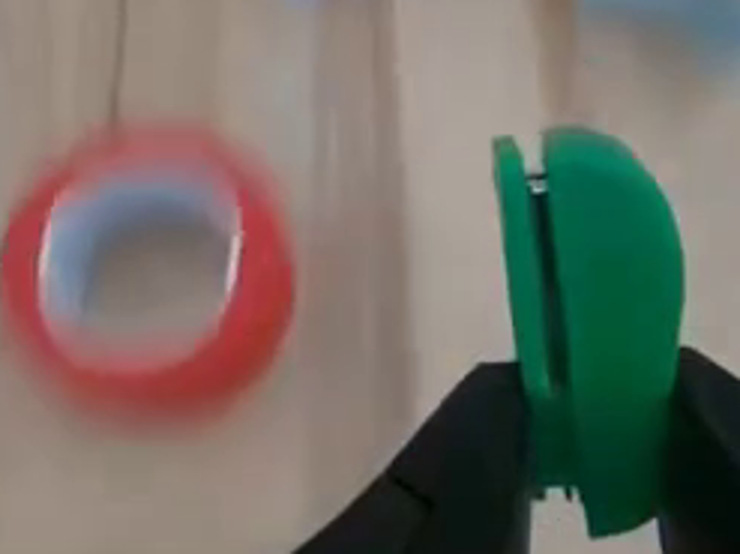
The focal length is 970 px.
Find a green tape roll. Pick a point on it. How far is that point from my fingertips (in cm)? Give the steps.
Where the fingertips would meet: at (587, 388), depth ≈ 10.9 cm
Green tape roll: at (585, 312), depth ≈ 9.0 cm
Forward = object depth - fingertip depth = 9.0 - 10.9 = -1.9 cm
Right of the fingertips ≈ -0.2 cm
Down from the fingertips ≈ -1.0 cm
Distance = sqrt(forward^2 + right^2 + down^2) = sqrt((-1.9)^2 + (-0.2)^2 + (-1.0)^2) = 2.2 cm
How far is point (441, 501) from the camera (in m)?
0.069
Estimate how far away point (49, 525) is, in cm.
20.8
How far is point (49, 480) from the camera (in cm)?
21.1
